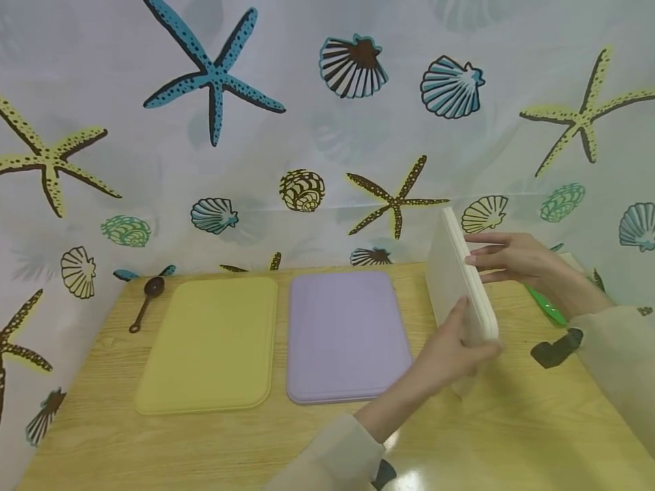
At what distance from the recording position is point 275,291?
0.77 m

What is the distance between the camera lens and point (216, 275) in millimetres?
807

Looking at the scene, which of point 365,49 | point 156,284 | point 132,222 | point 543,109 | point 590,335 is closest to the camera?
point 590,335

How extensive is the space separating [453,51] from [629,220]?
453mm

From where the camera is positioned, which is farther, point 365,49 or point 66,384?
point 66,384

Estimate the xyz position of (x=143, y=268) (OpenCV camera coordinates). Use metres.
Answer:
(-0.398, 0.054, 0.791)

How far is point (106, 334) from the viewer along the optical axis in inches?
27.60

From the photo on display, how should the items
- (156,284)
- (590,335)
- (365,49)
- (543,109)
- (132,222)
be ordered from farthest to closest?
(156,284) > (132,222) > (543,109) > (365,49) > (590,335)

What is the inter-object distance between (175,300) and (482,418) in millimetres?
609

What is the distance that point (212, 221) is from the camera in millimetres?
697

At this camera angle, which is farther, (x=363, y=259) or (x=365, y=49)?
(x=363, y=259)

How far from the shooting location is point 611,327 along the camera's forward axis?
0.37 meters

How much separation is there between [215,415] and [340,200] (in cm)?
44.7

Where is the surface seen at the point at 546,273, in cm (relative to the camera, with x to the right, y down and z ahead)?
(26.2, 3.7, 43.0)

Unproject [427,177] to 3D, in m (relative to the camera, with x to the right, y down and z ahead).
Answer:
(0.181, -0.137, 0.651)

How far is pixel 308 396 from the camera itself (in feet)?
1.93

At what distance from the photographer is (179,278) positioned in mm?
798

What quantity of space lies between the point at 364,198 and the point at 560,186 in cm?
37.2

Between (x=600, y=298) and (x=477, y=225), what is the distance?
0.38m

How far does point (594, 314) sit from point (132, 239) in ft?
2.51

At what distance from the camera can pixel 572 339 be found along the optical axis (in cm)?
39.9

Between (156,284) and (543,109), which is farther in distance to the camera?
(156,284)

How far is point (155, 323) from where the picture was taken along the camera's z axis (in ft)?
2.33
